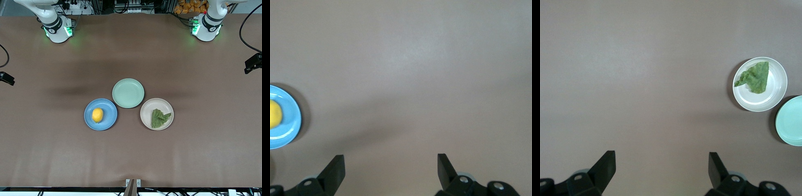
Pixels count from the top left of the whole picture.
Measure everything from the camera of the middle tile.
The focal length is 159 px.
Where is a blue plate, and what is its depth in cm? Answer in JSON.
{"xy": [292, 123], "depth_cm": 48.4}
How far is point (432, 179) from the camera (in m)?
0.558
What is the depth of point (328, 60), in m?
0.477
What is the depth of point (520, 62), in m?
0.521
